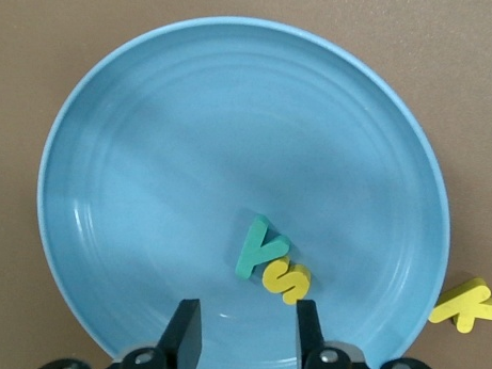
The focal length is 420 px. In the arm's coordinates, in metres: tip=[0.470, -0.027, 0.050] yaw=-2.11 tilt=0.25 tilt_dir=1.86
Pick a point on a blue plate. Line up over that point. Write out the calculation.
Blue plate: pixel (212, 124)
Going straight down, the gripper lands at: (267, 264)
Gap right in the picture ≈ -0.029 m
Gap up in the picture ≈ 0.069 m
Picture right, in the arm's axes = (cos(yaw), sin(yaw)) = (cos(-2.11), sin(-2.11)) = (-0.513, -0.858)
Picture up, in the arm's axes = (-sin(yaw), cos(yaw)) = (0.858, -0.513)
Move = gap right · picture right + gap up · picture up = -0.029 · (-0.513, -0.858) + 0.069 · (0.858, -0.513) = (0.074, -0.011) m
Target = tip + move = (0.470, -0.027) + (0.074, -0.011) = (0.544, -0.038) m
Length of the move = √(0.074² + (-0.011)²) = 0.075 m
Lined up already (within 0.02 m)? 0.075 ≥ 0.02, so no
